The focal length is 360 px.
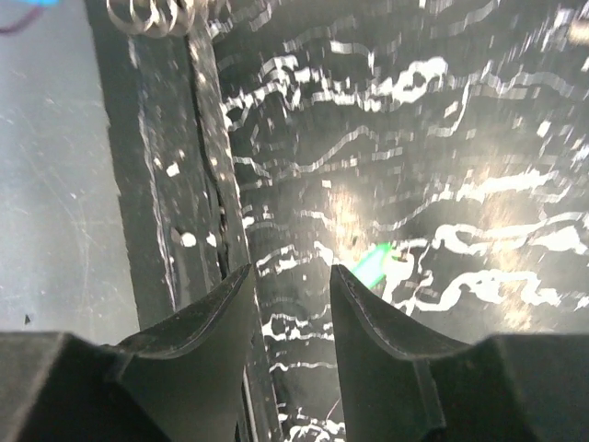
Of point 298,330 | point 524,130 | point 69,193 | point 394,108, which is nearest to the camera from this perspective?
point 524,130

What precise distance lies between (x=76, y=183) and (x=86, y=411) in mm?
474

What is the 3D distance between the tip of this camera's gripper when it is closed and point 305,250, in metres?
0.18

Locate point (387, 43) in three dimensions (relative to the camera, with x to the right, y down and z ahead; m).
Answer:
(0.077, -0.149, 0.295)

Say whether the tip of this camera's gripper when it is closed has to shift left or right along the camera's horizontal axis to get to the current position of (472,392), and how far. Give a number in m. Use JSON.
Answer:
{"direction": "right", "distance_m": 0.021}

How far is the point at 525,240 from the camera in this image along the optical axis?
264 millimetres

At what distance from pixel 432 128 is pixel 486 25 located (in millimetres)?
83

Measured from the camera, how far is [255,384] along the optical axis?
1.176ft

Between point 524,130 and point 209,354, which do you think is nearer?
point 209,354

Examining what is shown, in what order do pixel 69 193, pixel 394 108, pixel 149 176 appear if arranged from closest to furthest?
1. pixel 394 108
2. pixel 149 176
3. pixel 69 193

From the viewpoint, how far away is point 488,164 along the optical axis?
0.889 ft

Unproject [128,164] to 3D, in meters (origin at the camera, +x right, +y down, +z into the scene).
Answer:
(-0.188, -0.068, 0.404)

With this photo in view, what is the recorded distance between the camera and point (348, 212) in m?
0.31

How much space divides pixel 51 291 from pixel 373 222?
1.381ft

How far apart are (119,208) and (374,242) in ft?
0.95

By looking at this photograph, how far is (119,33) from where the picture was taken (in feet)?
1.32

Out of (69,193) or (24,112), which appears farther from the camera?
(24,112)

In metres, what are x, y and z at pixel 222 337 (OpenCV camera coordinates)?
(-0.017, 0.027, 0.086)

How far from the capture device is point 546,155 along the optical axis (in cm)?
25.7

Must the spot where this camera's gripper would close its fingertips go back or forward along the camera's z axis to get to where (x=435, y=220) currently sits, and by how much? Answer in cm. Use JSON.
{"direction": "forward", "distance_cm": 13.7}

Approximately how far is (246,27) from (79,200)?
0.931 ft

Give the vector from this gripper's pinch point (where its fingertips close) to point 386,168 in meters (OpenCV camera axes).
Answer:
(0.078, -0.067, 0.150)

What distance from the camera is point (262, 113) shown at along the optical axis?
0.34 meters

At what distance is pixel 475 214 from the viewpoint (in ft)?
0.90

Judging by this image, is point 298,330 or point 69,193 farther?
point 69,193

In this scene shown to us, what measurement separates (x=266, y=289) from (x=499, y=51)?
0.27 metres

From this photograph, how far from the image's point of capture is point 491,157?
0.27 meters
